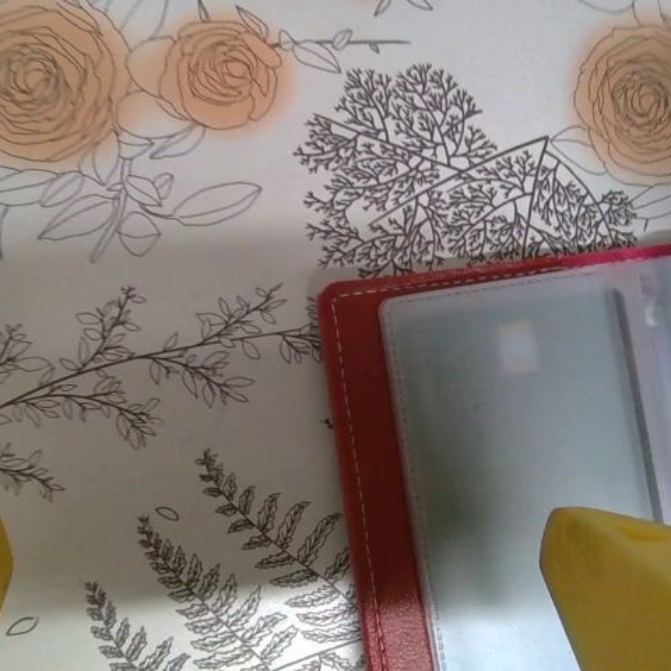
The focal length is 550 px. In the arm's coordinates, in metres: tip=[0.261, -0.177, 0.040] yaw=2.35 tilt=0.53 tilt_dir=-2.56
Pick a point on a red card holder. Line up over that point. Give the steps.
Red card holder: pixel (385, 566)
Going straight down, the gripper lands at: (262, 498)
Offset right in the picture ≈ 0.027 m
Offset up in the picture ≈ -0.015 m
Picture right, in the arm's axes = (cos(yaw), sin(yaw)) = (cos(2.35), sin(2.35)) = (-0.703, 0.711)
Picture up, in the arm's axes = (-sin(yaw), cos(yaw)) = (-0.711, -0.703)
Move = offset right × picture right + offset up × picture up = 0.027 × (-0.703, 0.711) + (-0.015) × (-0.711, -0.703) = (-0.008, 0.030) m
Target = tip + move = (0.261, -0.177) + (-0.008, 0.030) = (0.253, -0.147) m
Length of the move = √((-0.008)² + 0.030²) = 0.031 m
Already lined up (within 0.02 m)? 0.031 ≥ 0.02, so no
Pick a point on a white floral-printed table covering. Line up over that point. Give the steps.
White floral-printed table covering: pixel (87, 206)
Going straight down, the gripper lands at: (262, 498)
Offset right in the picture ≈ -0.038 m
Offset up in the picture ≈ 0.066 m
Picture right, in the arm's axes = (cos(yaw), sin(yaw)) = (cos(2.35), sin(2.35)) = (-0.703, 0.711)
Picture up, in the arm's axes = (-sin(yaw), cos(yaw)) = (-0.711, -0.703)
Move = offset right × picture right + offset up × picture up = -0.038 × (-0.703, 0.711) + 0.066 × (-0.711, -0.703) = (-0.020, -0.073) m
Target = tip + move = (0.261, -0.177) + (-0.020, -0.073) = (0.241, -0.250) m
Length of the move = √((-0.020)² + (-0.073)²) = 0.076 m
Already lined up (within 0.02 m)? 0.076 ≥ 0.02, so no
